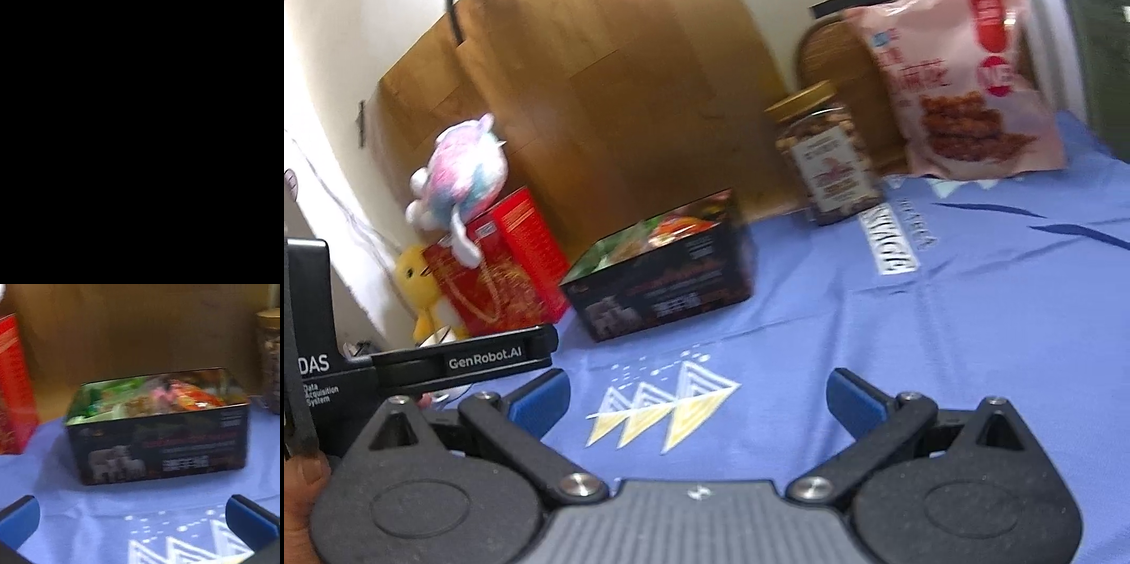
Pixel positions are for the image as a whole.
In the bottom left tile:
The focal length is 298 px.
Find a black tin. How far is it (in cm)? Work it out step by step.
Location: (161, 450)
Endpoints: (69, 438), (248, 415)
Apparent span = sqrt((248 - 69)^2 + (438 - 415)^2) = 180 px
Physical span: about 19.9 cm
Depth = focal length * physical span / apparent span = 298 * 19.9 / 180 = 32.9 cm
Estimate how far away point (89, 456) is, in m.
0.334
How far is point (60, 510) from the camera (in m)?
0.318
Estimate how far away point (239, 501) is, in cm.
12.9
